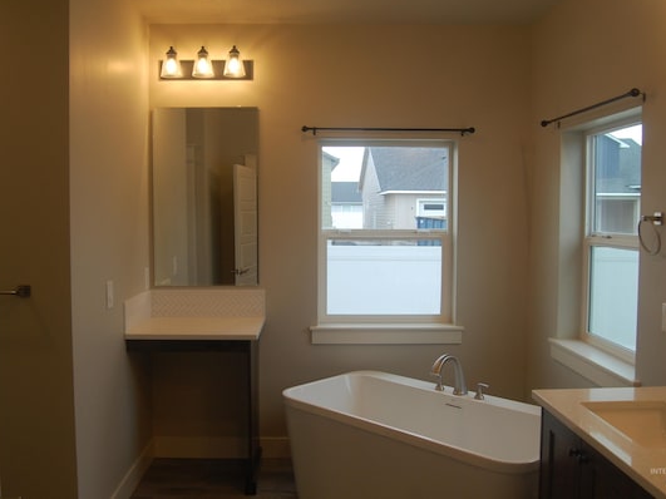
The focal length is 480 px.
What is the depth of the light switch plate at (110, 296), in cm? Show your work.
Endpoints: (109, 280), (110, 308)
True size ≈ 13.9 cm
Apparent size = √((110 − 109)² + (308 − 280)²) = 28 px
Depth = focal length × true size / apparent size = 480 × 13.9 / 28 = 238.3 cm
